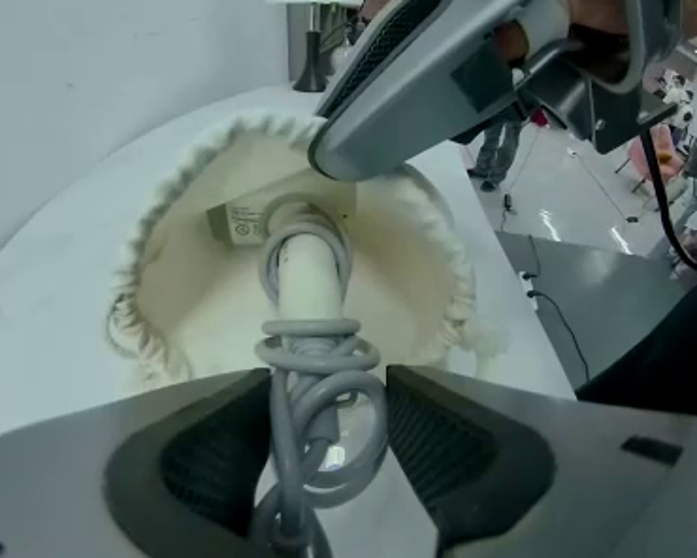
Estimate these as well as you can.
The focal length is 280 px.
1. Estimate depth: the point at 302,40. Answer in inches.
35.1 in
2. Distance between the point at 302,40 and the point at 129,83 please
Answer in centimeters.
89.0 cm
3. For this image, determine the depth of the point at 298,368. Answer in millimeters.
101 mm
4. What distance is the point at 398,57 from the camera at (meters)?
0.076 m
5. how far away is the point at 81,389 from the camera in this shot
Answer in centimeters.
14.2 cm
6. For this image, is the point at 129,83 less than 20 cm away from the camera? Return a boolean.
False
